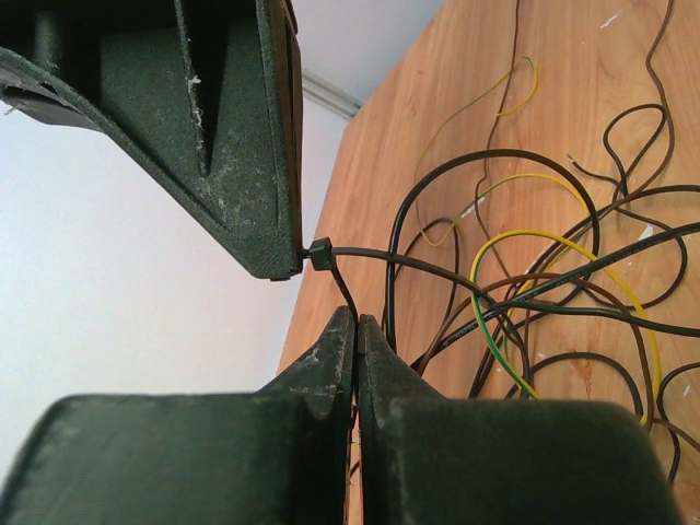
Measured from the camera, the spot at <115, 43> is 12.1 centimeters away.
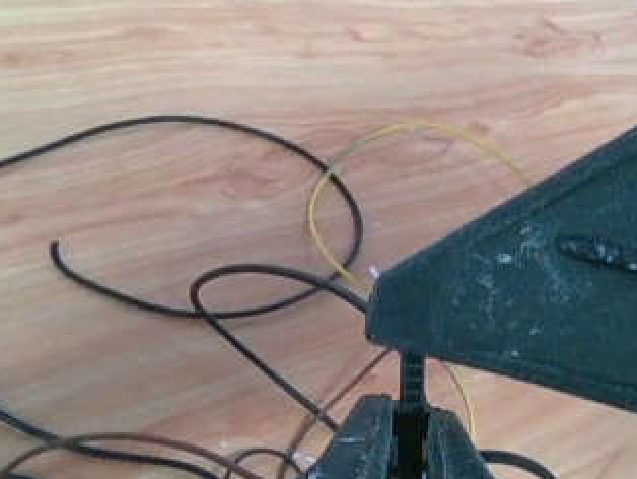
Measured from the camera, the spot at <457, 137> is 41.8 centimeters away.
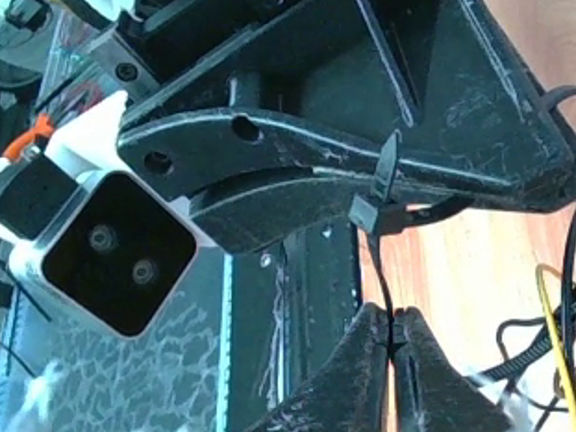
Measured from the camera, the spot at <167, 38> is 19.9 centimeters away.
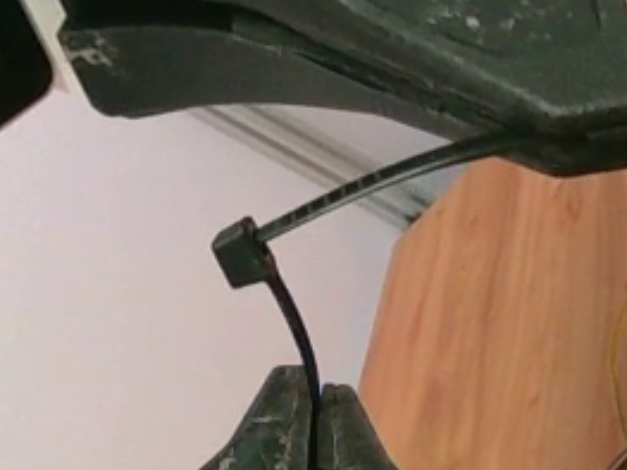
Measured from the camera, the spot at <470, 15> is 12.8 centimeters away.
